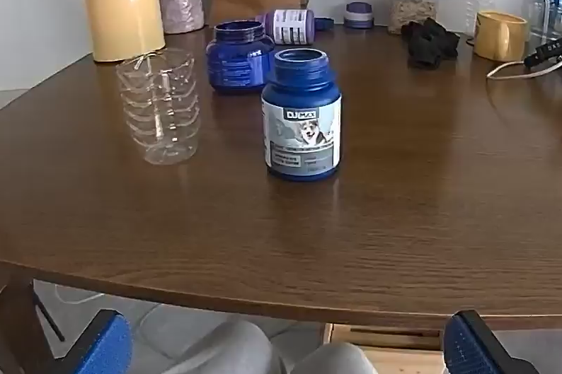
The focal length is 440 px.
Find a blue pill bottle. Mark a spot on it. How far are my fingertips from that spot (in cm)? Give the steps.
Where the fingertips would meet: pixel (292, 313), depth ≈ 12.9 cm
Blue pill bottle: pixel (302, 95), depth ≈ 31.9 cm
Ahead = object depth − fingertip depth = 31.9 − 12.9 = 19.0 cm
Right of the fingertips ≈ 0.9 cm
Down from the fingertips ≈ -10.9 cm
Total distance = √(ahead² + right² + down²) = √(19.0² + 0.9² + (-10.9)²) = 21.9 cm
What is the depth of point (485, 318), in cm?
23.2
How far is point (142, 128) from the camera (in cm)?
36.5
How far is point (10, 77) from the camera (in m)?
1.130
